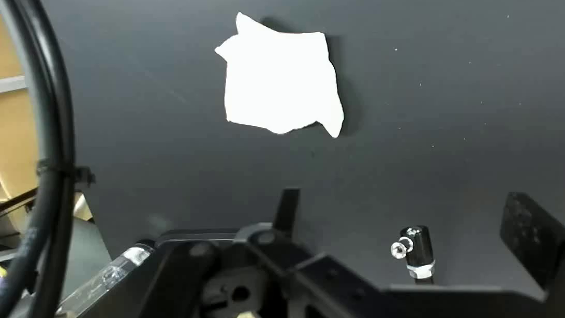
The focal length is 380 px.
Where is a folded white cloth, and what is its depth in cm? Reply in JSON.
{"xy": [282, 81], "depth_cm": 59.0}
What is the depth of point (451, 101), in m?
0.540
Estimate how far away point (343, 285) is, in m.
0.088
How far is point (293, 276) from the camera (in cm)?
9.3
